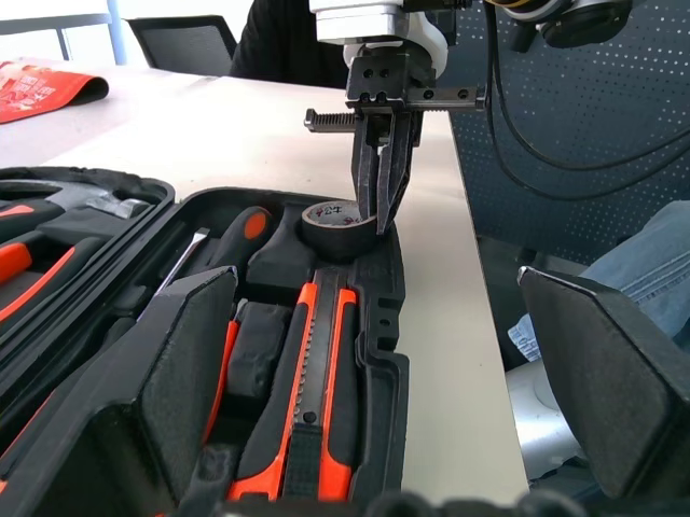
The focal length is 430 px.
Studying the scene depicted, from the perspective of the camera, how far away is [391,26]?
0.210 m

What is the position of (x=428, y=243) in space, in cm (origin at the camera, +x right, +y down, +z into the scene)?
(6.0, -1.3, 30.8)

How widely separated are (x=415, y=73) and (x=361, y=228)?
0.095 m

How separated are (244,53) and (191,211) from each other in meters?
0.788

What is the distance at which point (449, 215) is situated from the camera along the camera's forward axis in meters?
0.352

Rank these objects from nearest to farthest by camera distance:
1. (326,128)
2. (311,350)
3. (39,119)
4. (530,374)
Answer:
1. (311,350)
2. (326,128)
3. (530,374)
4. (39,119)

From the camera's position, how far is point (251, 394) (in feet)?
0.559

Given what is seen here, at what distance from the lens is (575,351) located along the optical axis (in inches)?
3.12

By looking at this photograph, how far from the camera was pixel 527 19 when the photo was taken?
0.864 feet

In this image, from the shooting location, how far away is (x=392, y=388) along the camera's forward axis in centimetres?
16.9

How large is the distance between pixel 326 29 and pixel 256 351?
169 mm

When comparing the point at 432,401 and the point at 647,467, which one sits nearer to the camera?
the point at 647,467

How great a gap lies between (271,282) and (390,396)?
94mm

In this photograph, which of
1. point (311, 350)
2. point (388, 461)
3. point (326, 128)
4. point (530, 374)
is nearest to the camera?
point (388, 461)

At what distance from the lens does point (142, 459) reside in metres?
0.061

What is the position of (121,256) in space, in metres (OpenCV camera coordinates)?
(-0.119, -0.003, 0.227)

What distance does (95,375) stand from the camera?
0.061 metres

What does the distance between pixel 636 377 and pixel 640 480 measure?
1.5 cm

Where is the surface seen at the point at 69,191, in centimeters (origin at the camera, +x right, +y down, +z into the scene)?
(-18.7, -4.9, 28.7)

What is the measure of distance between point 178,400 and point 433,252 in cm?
24.8

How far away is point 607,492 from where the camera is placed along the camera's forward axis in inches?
2.73

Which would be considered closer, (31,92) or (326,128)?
(326,128)

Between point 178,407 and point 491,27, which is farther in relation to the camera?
point 491,27
